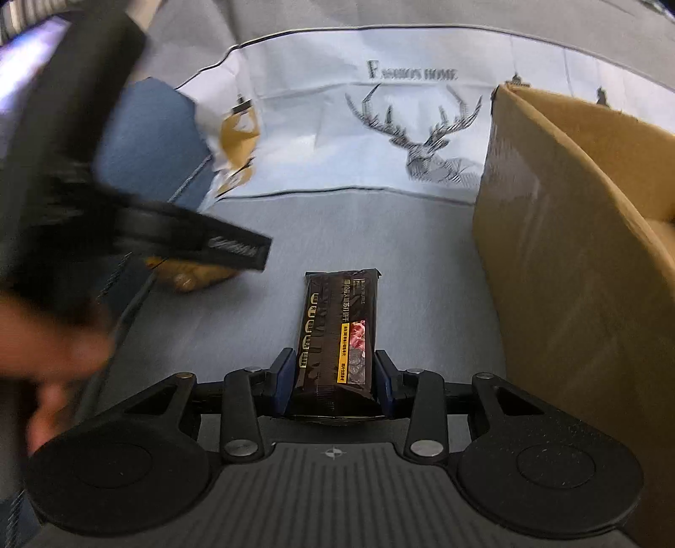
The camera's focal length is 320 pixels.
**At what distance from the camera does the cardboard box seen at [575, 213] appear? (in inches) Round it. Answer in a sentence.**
The z-distance from the camera to the cardboard box seen at [575, 213] is 4 in.

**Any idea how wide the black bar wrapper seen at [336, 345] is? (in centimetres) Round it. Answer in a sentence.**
To grasp the black bar wrapper seen at [336, 345], the gripper must open about 3 cm.

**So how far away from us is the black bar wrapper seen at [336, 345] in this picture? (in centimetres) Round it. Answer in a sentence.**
Seen from the camera, the black bar wrapper seen at [336, 345] lies at a depth of 14 cm.

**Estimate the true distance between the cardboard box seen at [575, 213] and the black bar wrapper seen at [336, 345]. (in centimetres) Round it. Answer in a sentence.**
The Euclidean distance from the cardboard box seen at [575, 213] to the black bar wrapper seen at [336, 345] measures 12 cm.

